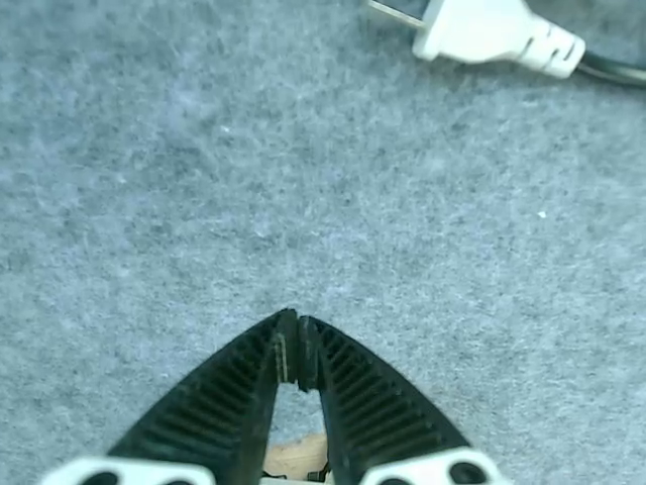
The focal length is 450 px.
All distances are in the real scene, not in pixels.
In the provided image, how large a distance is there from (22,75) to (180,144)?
43 millimetres

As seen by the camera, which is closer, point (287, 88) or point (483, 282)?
point (287, 88)

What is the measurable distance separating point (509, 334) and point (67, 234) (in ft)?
0.48

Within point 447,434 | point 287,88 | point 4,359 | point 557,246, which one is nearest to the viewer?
point 447,434

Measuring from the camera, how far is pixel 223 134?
0.409 ft

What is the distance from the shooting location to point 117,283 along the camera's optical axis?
15.0cm

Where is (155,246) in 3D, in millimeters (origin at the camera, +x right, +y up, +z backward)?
(-56, -1, -142)

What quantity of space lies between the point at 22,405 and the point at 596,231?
21.5 centimetres

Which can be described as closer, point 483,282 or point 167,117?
point 167,117

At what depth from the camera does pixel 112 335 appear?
0.16 m

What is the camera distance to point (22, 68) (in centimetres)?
11.7

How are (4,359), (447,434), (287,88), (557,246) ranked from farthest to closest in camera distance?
1. (4,359)
2. (557,246)
3. (287,88)
4. (447,434)

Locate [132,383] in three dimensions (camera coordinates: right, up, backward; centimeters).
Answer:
(-7.6, -5.2, -17.1)

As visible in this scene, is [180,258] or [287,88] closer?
[287,88]

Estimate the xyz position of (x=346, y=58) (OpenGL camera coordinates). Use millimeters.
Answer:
(3, 47, -115)

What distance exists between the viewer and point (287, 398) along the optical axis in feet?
0.57

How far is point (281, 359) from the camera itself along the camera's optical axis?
0.364 ft

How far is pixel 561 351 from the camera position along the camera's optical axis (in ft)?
0.52

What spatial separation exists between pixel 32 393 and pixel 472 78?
0.19 meters

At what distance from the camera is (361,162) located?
5.04 inches

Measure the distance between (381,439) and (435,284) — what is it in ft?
0.24

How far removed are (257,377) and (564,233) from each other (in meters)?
0.10

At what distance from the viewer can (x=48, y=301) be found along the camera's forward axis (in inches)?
6.05
